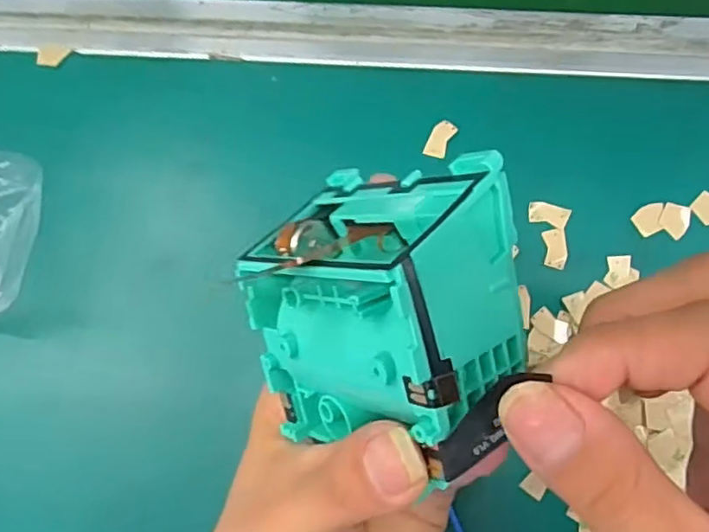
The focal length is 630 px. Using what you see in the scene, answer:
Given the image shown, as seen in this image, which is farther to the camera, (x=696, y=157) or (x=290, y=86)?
(x=290, y=86)

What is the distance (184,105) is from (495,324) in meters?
0.273

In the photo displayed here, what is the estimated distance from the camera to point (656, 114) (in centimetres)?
30.1

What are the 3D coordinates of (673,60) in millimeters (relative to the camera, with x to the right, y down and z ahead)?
(170, -110, 303)

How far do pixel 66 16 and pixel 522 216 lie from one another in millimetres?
285

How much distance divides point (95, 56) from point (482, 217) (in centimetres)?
31.0

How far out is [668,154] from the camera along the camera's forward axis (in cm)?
29.4

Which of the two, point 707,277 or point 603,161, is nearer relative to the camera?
point 707,277

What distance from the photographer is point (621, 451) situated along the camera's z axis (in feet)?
0.390

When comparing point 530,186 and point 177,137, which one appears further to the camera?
point 177,137

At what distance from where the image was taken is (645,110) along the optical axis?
0.995 ft

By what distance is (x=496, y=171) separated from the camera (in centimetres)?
14.2

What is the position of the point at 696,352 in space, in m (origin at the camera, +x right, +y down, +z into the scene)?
(0.068, 0.017, 0.113)

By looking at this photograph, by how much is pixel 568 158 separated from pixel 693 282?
188 mm

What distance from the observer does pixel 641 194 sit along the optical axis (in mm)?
294

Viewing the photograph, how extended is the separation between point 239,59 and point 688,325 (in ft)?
0.995

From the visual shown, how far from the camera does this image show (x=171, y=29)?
0.373m

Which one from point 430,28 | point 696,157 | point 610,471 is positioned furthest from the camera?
point 430,28

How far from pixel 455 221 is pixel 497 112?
20.3cm

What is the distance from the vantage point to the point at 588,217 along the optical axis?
29.9 cm

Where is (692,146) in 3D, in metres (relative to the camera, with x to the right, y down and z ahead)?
(0.173, -0.062, 0.291)

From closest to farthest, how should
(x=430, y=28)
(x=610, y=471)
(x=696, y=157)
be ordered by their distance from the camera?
(x=610, y=471), (x=696, y=157), (x=430, y=28)

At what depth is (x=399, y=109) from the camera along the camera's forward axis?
332 mm
